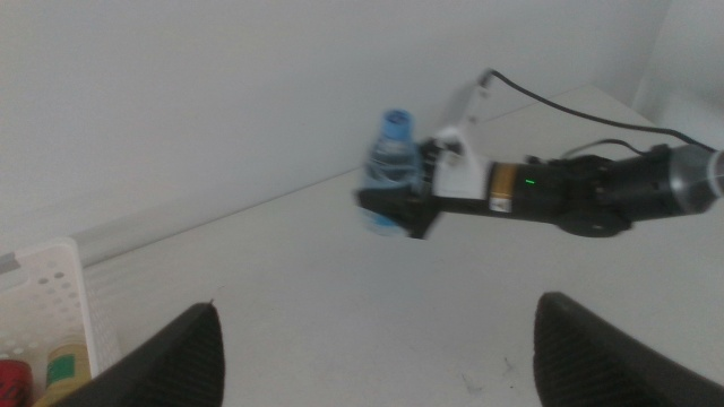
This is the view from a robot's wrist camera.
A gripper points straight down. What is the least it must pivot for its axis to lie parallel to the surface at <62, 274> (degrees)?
~1°
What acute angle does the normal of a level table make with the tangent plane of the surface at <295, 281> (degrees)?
~90°
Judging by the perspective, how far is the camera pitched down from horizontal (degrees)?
~45°
